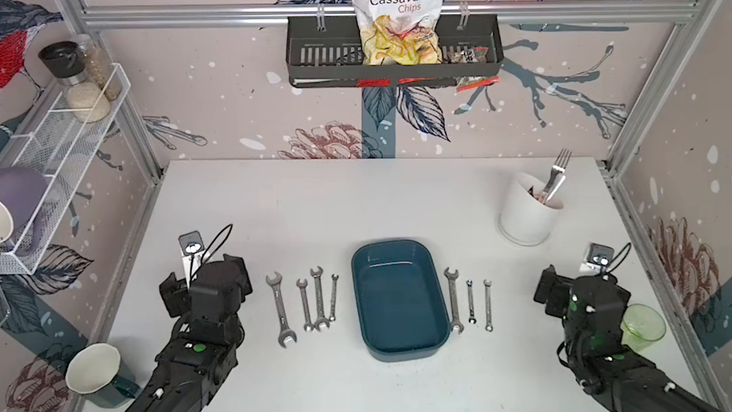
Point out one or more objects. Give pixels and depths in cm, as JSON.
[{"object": "thin silver wrench", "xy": [334, 316], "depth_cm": 97.2}, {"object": "medium silver wrench", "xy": [450, 275], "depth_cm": 103.3}, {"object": "large silver wrench", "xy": [287, 335], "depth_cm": 94.0}, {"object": "teal plastic storage box", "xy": [398, 288], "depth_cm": 100.3}, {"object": "silver fork", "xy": [559, 169], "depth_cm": 105.4}, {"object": "purple mug white inside", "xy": [16, 202], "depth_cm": 61.7}]
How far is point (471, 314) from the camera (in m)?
0.967
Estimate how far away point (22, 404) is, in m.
0.811
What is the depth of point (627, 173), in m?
1.254
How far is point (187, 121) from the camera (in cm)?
117.9
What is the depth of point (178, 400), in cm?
54.5
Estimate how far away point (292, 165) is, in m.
1.262
